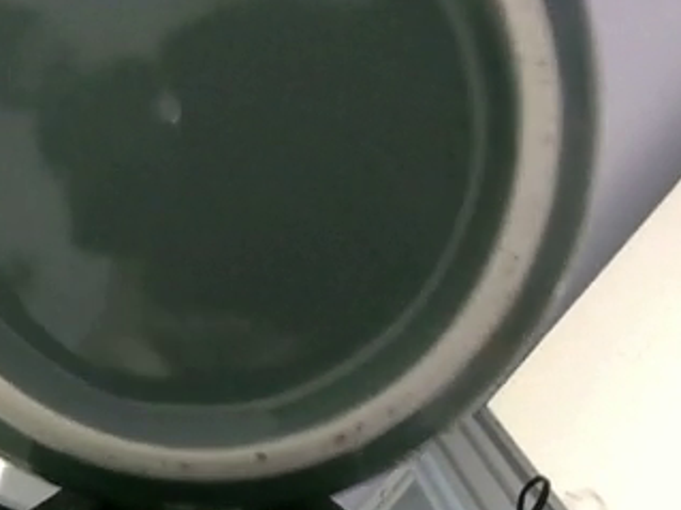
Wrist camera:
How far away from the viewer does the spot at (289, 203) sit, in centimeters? 9.5 cm.
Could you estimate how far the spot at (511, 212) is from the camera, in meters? 0.096 m.
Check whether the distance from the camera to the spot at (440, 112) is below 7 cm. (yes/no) No.
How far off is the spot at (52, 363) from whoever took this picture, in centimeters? 9.3 cm.
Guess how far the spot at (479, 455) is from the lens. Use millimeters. 824 mm.
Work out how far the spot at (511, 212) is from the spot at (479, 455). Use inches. 30.1 in.
